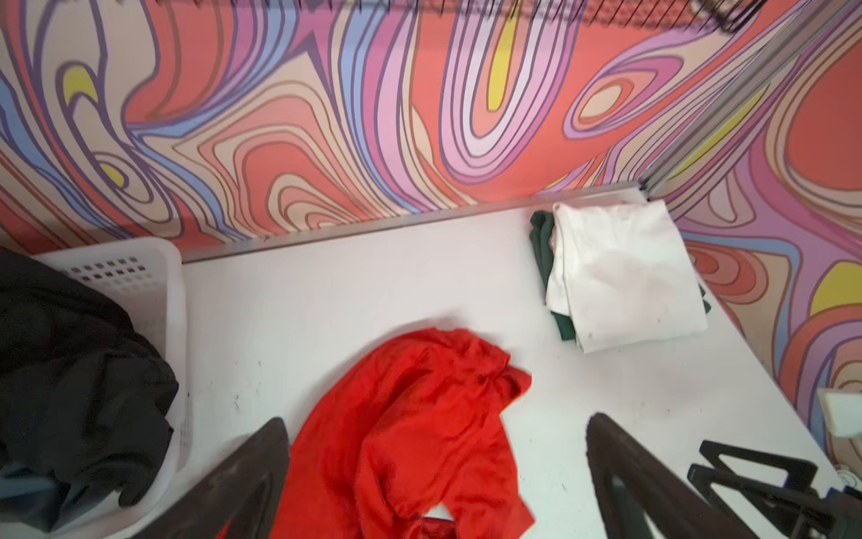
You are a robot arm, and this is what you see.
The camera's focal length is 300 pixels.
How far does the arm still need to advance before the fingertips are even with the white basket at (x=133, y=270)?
26.0 cm
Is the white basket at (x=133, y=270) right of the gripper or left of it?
left
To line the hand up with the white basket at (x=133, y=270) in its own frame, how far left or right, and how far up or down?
left: 35.3 cm and down: 7.8 cm
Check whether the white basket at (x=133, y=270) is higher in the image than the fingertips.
yes
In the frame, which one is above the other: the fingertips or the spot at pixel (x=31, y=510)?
the fingertips
